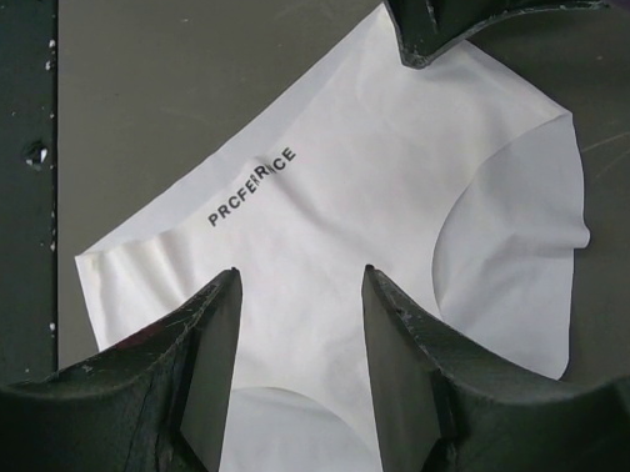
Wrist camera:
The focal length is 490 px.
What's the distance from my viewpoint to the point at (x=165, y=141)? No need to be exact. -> 0.32 meters
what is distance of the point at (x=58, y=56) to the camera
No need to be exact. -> 0.35 meters
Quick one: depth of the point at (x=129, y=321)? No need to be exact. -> 0.31 meters
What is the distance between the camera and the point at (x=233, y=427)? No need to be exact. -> 0.29 meters
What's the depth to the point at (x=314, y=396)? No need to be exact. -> 0.28 meters
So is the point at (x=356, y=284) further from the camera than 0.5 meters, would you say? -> no
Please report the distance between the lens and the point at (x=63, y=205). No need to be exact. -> 0.33 meters
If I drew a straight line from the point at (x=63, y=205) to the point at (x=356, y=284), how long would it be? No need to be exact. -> 0.21 meters
